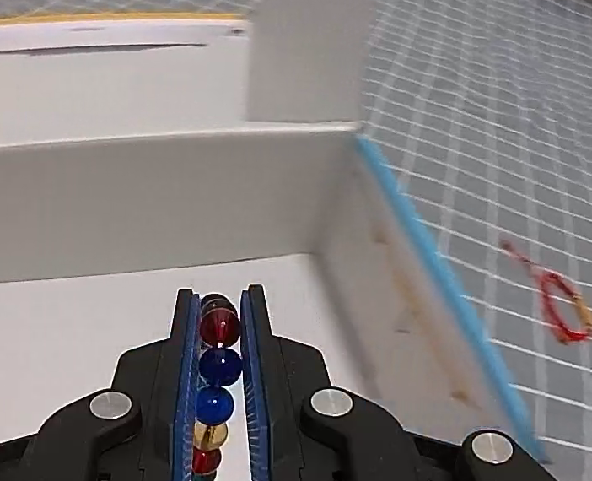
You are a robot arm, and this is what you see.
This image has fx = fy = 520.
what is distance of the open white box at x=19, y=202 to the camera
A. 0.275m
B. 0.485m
A. 0.275m
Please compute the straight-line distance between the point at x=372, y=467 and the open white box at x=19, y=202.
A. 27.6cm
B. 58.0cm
A. 27.6cm
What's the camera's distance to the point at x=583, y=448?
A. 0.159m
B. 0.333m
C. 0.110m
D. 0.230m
B. 0.333m
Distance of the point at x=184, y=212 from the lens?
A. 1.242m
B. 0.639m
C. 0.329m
C. 0.329m
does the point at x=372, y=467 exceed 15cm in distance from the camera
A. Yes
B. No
B. No
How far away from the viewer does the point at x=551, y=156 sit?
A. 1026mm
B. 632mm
B. 632mm
